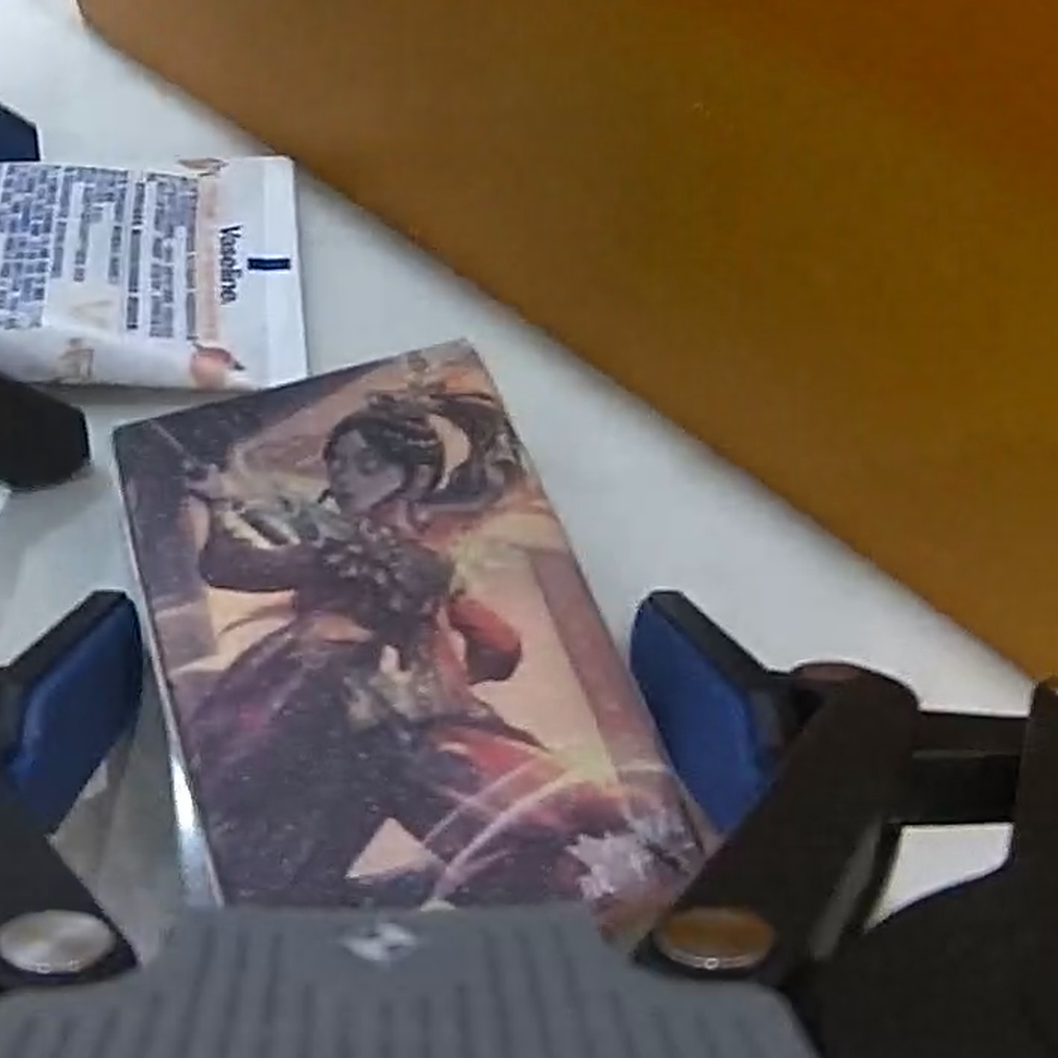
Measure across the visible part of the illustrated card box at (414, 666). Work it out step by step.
Physical span ≈ 4.9 cm
Edge pixels: (173, 724), (604, 621)
Span in the image = √((604 - 173)² + (724 - 621)²) = 443 px
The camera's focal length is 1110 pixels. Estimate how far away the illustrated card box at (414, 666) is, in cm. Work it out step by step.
Distance = focal length × physical span / span in the image = 1110 × 4.9 / 443 = 12.3 cm
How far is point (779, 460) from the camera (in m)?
0.18
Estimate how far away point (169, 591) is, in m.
0.12
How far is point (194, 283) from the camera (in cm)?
19.5
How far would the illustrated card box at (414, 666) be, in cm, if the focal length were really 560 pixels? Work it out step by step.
Distance = focal length × physical span / span in the image = 560 × 4.9 / 443 = 6.2 cm
